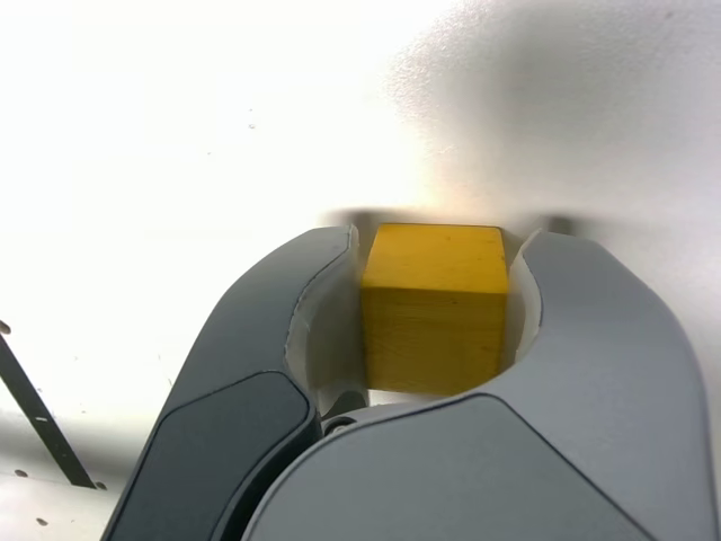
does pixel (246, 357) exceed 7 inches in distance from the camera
Nope.
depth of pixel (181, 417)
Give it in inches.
~2.7 inches.
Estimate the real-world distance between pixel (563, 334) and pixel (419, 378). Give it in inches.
~2.4 inches.
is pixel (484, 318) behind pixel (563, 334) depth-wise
Yep.
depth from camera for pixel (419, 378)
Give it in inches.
~5.0 inches.
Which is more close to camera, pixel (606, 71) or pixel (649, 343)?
Pixel (649, 343).
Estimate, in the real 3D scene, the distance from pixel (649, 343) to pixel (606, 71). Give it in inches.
~3.3 inches.
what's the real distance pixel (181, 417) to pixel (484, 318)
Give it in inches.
~3.1 inches.
